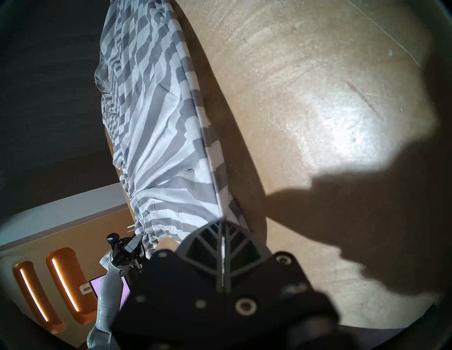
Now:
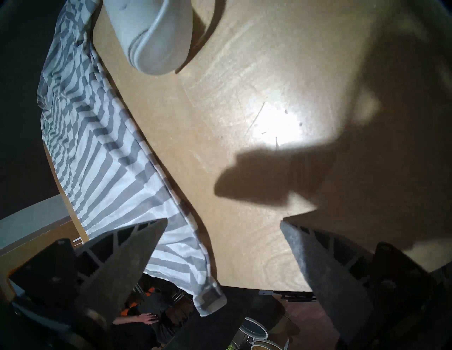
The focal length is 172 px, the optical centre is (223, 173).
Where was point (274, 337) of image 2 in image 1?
out of view
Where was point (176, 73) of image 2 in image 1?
out of view
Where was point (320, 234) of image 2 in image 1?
on the gripper
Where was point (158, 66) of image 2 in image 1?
out of view
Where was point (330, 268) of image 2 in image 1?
on the gripper
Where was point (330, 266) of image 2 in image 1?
on the gripper
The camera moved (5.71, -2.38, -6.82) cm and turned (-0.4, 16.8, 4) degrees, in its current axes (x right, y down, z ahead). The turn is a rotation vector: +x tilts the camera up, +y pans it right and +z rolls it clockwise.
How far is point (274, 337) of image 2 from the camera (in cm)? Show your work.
In image 1: out of view, so can't triangulate
Depth by eye ≈ 103.2 cm
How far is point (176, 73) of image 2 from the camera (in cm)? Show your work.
In image 1: out of view, so can't triangulate
Depth by eye ≈ 13.1 cm
